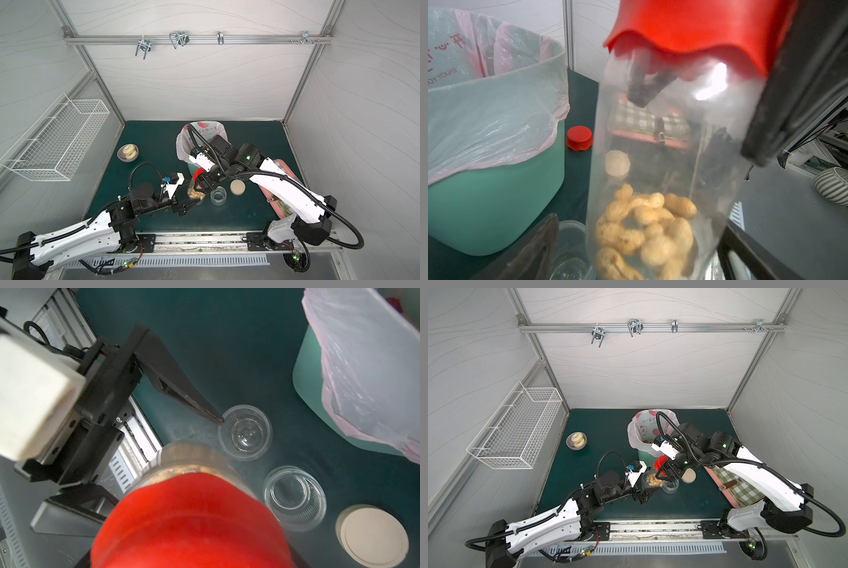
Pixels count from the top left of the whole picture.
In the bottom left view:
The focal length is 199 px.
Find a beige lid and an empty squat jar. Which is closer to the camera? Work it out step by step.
Beige lid: at (372, 537), depth: about 28.7 cm
Empty squat jar: at (295, 499), depth: about 33.5 cm
Depths: 28.7 < 33.5
Answer: beige lid
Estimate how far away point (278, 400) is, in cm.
35.6
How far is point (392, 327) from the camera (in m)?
0.103
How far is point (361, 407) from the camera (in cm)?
14.5
